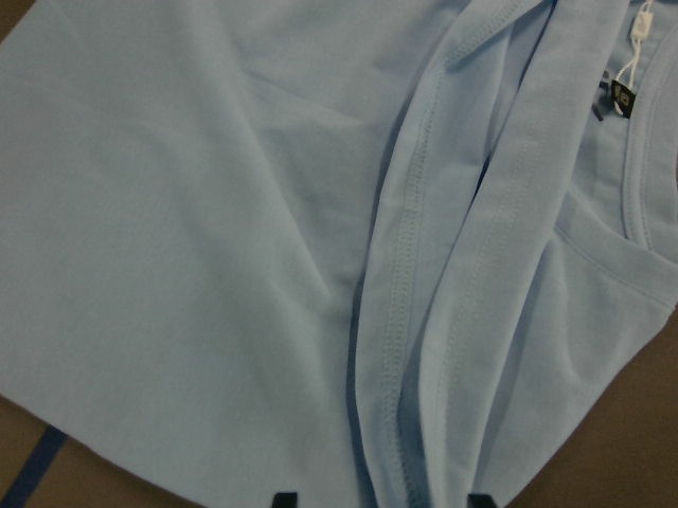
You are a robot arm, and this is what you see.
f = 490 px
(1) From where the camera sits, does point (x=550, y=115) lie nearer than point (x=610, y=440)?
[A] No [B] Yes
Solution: [A]
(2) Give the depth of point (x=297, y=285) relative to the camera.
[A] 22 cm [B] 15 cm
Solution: [A]
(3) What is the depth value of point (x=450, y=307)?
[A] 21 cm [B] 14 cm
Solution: [A]
